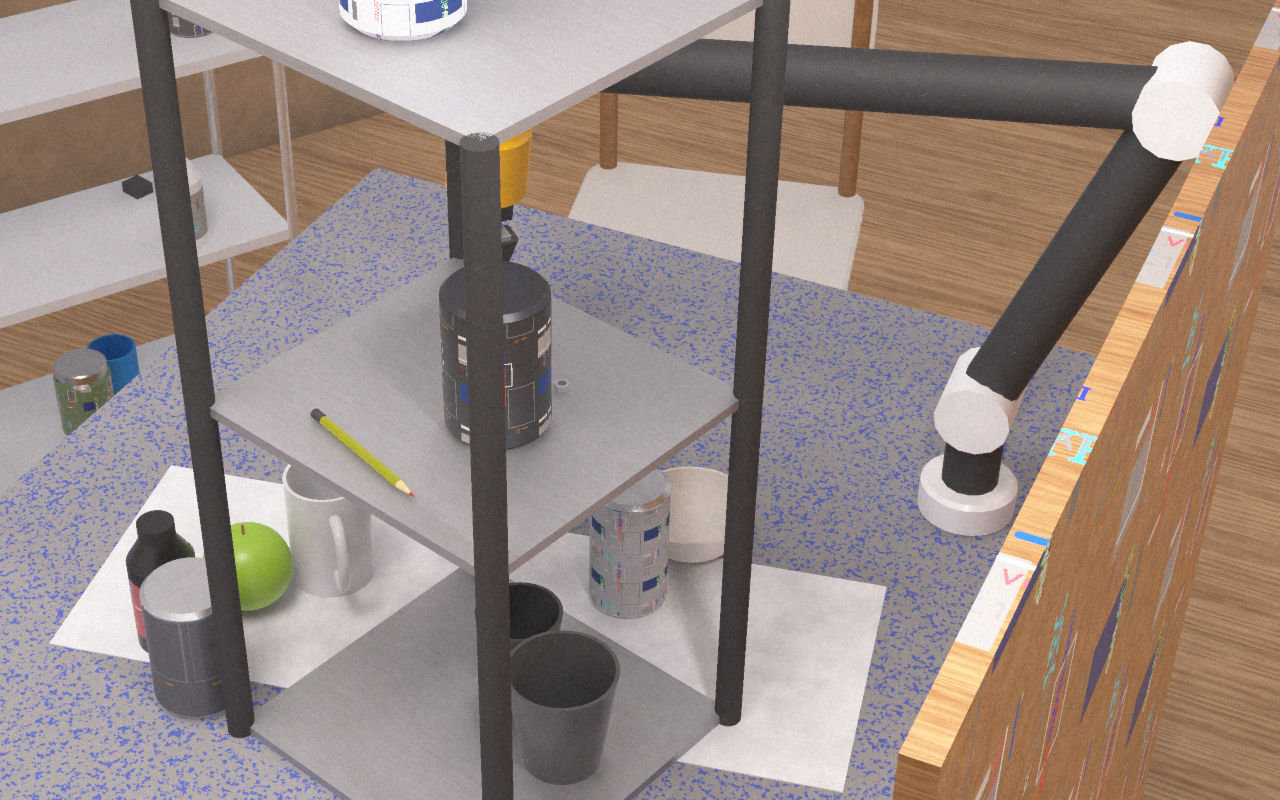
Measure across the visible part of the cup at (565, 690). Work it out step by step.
Physical size ≈ 11.6 cm
Opposite edges: (564, 630), (567, 784)
Apparent size = √((567 - 564)² + (784 - 630)²) = 154 px
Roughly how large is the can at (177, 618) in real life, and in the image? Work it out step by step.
Physical size ≈ 12.4 cm
Opposite edges: (169, 562), (191, 717)
Apparent size = √((191 - 169)² + (717 - 562)²) = 157 px
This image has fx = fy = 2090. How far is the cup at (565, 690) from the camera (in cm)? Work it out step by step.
Distance from the camera = focal length · physical size / apparent size = 2090 · 11.6 / 154 = 157.4 cm
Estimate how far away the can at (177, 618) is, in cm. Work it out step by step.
Distance from the camera = focal length · physical size / apparent size = 2090 · 12.4 / 157 = 165.1 cm
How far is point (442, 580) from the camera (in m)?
1.774
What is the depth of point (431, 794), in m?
1.576
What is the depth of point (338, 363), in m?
1.492
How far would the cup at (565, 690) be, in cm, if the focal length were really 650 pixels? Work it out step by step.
Distance from the camera = focal length · physical size / apparent size = 650 · 11.6 / 154 = 49.0 cm
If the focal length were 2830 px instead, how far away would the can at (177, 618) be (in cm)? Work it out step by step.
Distance from the camera = focal length · physical size / apparent size = 2830 · 12.4 / 157 = 223.5 cm
